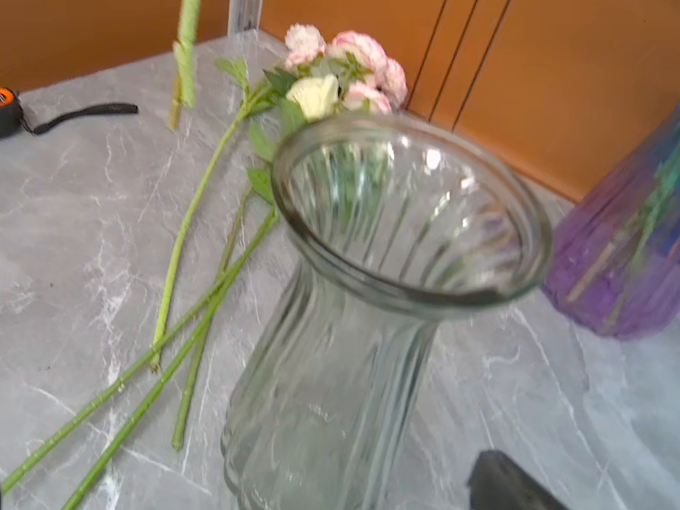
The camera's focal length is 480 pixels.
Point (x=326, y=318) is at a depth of 20 centimeters.
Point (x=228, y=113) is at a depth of 58 centimeters.
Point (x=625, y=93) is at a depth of 57 centimeters.
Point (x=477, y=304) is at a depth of 15 centimeters.
